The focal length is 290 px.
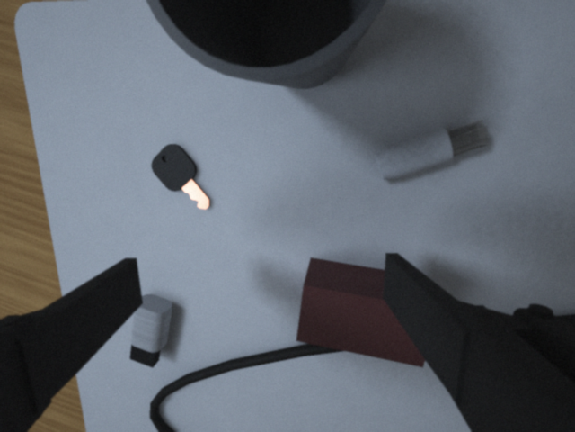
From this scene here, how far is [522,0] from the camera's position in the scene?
121 mm

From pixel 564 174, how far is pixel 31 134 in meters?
0.295

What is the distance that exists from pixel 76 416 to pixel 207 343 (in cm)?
15.3

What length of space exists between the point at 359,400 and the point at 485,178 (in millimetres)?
154

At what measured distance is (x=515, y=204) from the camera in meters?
0.142

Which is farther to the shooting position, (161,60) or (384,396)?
(384,396)

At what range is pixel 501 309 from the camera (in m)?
0.156

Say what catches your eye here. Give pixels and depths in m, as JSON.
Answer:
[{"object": "block", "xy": [352, 313], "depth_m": 0.135}, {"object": "plug", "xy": [150, 329], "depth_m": 0.183}, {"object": "key", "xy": [179, 173], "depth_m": 0.166}]

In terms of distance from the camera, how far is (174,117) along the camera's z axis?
161 mm

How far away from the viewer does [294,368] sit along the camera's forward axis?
19.0 centimetres

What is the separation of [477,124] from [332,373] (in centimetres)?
16.3

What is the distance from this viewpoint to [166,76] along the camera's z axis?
0.156m

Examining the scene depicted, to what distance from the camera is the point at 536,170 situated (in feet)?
0.447

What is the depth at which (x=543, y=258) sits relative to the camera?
0.145 metres

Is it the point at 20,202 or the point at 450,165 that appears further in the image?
the point at 20,202

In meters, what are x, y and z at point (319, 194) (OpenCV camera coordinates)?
(0.017, -0.012, 0.158)

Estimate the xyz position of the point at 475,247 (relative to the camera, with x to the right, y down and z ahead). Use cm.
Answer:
(9.8, 1.7, 15.0)

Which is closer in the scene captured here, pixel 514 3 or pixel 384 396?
pixel 514 3
